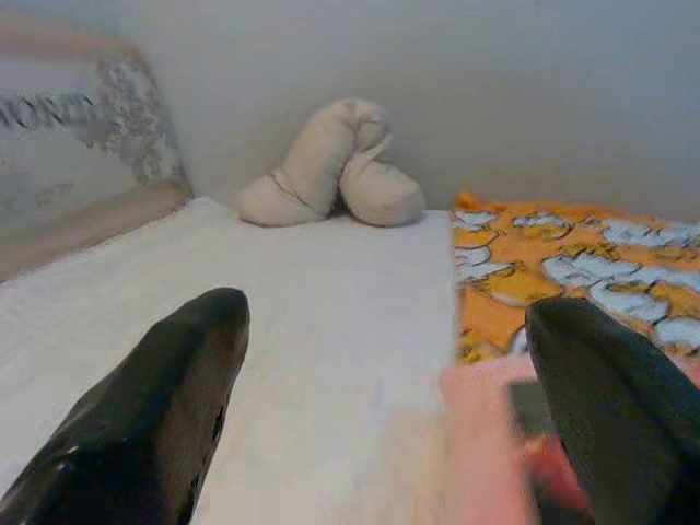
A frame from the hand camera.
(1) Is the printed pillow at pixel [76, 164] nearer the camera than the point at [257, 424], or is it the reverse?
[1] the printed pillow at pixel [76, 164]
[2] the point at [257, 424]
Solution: 2
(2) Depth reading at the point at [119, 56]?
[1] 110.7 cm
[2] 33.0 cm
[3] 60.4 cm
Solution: 1
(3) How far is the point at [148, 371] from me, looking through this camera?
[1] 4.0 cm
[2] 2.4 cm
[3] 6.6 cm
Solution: 3
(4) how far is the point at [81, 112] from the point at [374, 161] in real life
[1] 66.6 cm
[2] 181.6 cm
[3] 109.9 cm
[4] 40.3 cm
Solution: 1
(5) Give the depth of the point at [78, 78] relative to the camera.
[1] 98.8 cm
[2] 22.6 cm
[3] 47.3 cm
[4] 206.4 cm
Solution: 1
